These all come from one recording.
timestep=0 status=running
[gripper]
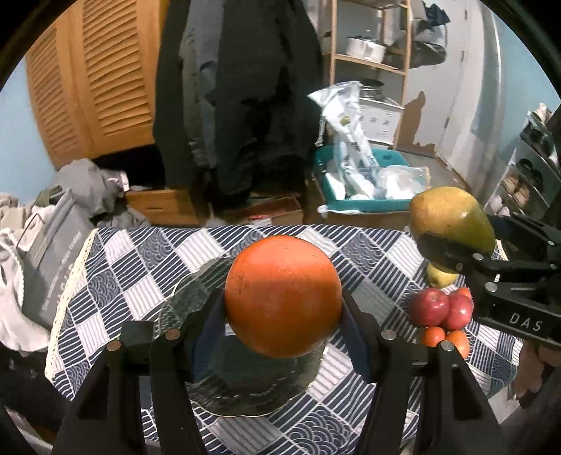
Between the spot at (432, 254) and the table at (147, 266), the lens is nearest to the spot at (432, 254).
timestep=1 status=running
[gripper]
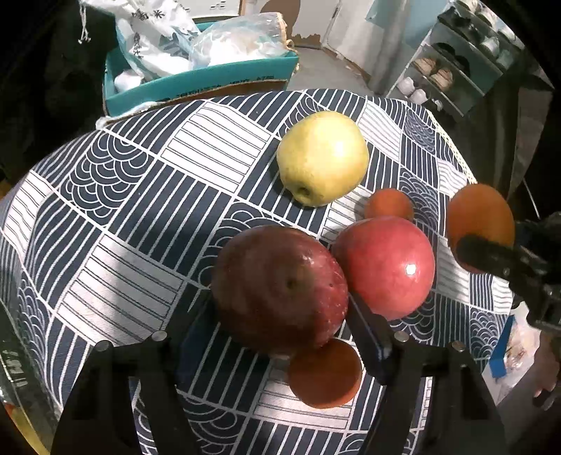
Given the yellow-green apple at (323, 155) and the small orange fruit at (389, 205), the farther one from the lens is the small orange fruit.
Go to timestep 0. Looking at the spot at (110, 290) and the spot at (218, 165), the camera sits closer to the spot at (110, 290).
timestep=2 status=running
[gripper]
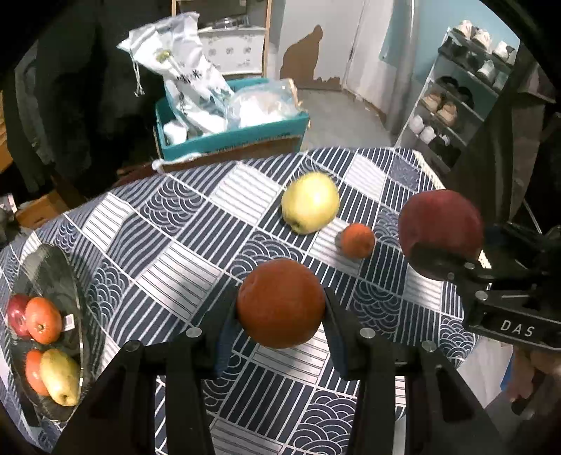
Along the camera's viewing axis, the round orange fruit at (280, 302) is 9.1 cm out.
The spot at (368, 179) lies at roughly 34.6 cm from the camera.
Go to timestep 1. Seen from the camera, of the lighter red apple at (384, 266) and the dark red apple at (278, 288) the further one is the lighter red apple.
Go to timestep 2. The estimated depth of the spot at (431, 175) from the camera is 36.0 cm.
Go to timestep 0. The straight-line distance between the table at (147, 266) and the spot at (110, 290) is 10.3 cm.
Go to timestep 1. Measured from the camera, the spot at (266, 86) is 33.8 cm away.
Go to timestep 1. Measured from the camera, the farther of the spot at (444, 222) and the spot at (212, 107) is the spot at (444, 222).
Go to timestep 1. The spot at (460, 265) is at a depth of 9.7 cm.
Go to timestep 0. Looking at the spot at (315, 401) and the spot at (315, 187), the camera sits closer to the spot at (315, 401).
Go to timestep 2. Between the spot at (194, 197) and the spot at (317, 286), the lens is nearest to the spot at (317, 286).
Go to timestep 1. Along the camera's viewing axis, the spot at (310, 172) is 13.7 cm out.
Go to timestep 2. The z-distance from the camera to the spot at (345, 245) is 26.0 cm.
